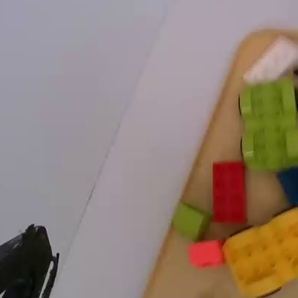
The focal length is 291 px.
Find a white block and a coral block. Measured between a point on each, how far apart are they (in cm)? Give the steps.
White block: pixel (274, 60), depth ~ 26.2 cm
Coral block: pixel (206, 253), depth ~ 23.8 cm
Gap in the image plane ~ 17.7 cm
Depth gap = 26.2 - 23.8 = 2.4 cm
Distance = sqrt(gap in the image plane**2 + depth gap**2) = sqrt(17.7**2 + 2.4**2) = 17.9 cm
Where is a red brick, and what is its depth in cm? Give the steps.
Position in the image: (229, 192)
Edges: (229, 161), (229, 224)
Apparent span = 224 - 161 = 63 px
Actual span ~ 5.5 cm
Depth = focal length * actual span / apparent span = 291 * 5.5 / 63 = 25.4 cm
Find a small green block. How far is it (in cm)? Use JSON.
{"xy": [190, 220], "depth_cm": 26.2}
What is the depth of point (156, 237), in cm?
33.3
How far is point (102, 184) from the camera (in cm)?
36.2
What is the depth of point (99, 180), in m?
0.36
